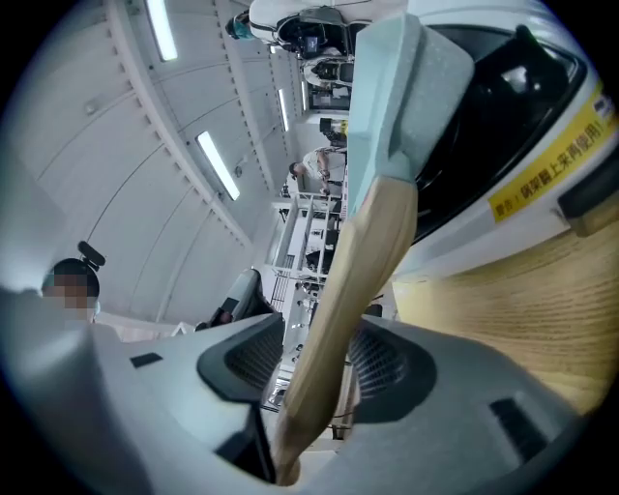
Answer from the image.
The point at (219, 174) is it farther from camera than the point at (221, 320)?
Yes
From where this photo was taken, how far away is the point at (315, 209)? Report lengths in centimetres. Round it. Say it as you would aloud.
Three hundred eighty-three centimetres
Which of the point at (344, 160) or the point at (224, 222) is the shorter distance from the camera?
The point at (344, 160)
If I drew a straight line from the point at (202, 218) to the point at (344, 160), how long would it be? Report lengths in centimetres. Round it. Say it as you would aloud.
Two hundred thirty-nine centimetres
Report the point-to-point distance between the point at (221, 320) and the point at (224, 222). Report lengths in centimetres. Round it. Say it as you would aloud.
Two hundred eighty-seven centimetres
